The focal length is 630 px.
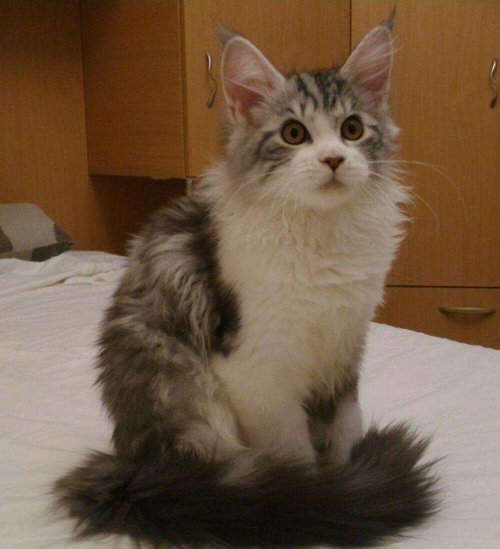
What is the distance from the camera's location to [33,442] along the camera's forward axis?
1.26m

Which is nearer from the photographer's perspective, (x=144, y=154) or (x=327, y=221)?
(x=327, y=221)

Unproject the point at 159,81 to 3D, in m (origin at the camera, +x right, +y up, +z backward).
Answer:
(-0.42, 0.89, -2.92)

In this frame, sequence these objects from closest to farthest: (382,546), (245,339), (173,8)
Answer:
(382,546) → (245,339) → (173,8)

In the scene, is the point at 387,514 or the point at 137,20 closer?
the point at 387,514

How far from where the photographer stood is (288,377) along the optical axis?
1.06 meters

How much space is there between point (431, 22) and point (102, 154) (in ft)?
6.02

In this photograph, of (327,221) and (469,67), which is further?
(469,67)

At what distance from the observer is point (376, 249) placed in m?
1.16

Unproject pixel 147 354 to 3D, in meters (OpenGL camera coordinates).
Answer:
(-0.18, -0.14, -1.08)

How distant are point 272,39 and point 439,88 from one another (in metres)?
0.82

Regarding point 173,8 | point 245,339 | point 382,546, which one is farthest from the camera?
point 173,8

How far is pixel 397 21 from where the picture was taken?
2.95m

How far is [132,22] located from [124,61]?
202 mm

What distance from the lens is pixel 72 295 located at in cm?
247

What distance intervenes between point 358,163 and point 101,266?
1910mm

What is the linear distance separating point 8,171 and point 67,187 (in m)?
0.34

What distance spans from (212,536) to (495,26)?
273 centimetres

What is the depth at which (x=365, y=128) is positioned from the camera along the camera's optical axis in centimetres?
115

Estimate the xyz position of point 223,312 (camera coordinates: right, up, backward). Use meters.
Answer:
(-0.04, -0.07, -1.08)

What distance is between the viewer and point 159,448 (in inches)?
40.5

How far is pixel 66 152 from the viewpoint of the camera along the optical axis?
3.62m

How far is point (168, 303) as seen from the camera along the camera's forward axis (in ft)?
3.67
